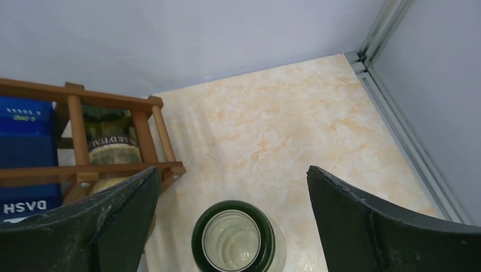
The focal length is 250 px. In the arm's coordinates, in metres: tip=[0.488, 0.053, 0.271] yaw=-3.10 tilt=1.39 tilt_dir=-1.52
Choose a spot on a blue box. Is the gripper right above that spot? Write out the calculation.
Blue box: at (27, 118)
Spot straight below the gripper: (246, 233)
Gap right in the image ≈ -0.247 m
Gap up in the image ≈ 0.101 m
Image right, in the arm's axes = (cos(yaw), sin(yaw)) = (cos(-3.10), sin(-3.10)) = (-0.999, -0.042)
Image up, in the arm's axes = (-sin(yaw), cos(yaw)) = (0.042, -0.999)
Move = gap right × image right + gap up × image up = -0.247 × (-0.999, -0.042) + 0.101 × (0.042, -0.999) = (0.251, -0.091) m
Target = tip + move = (0.488, 0.053) + (0.251, -0.091) = (0.739, -0.038) m
Length of the move = √(0.251² + (-0.091)²) = 0.267 m
Lined up (within 0.02 m)? 0.267 ≥ 0.02, so no
